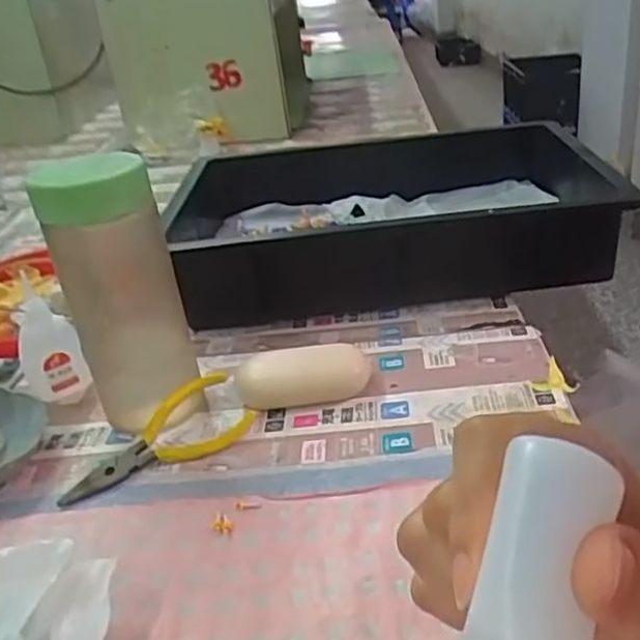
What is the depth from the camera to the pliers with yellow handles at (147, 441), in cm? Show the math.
Edge pixels: (57, 506), (251, 409)
True size across the line of sight ≈ 14.3 cm
Apparent size = √((251 - 57)² + (506 - 409)²) = 217 px
Focal length ≈ 700 px
Distance from the camera = focal length · true size / apparent size = 700 · 14.3 / 217 = 46.1 cm
